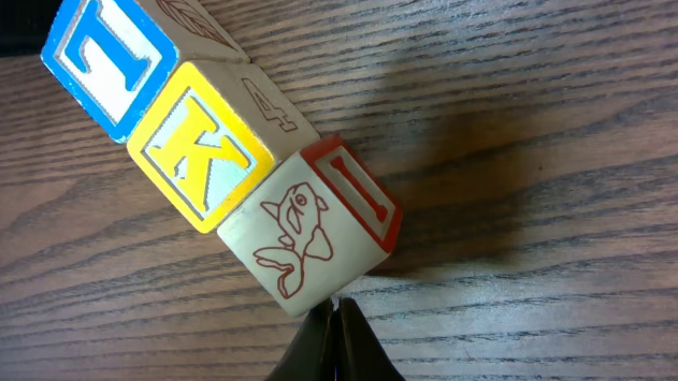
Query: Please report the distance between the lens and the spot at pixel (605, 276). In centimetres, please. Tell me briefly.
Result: Its depth is about 9.1 centimetres.
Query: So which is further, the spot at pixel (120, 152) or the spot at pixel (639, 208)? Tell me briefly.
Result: The spot at pixel (120, 152) is the more distant one.
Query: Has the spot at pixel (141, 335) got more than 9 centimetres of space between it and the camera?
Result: yep
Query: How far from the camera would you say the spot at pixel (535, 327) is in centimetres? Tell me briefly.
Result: 10.0 centimetres, roughly.
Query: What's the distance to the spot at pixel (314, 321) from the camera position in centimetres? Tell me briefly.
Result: Roughly 7.7 centimetres from the viewpoint.
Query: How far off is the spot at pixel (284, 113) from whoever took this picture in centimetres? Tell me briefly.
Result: About 9.1 centimetres from the camera.
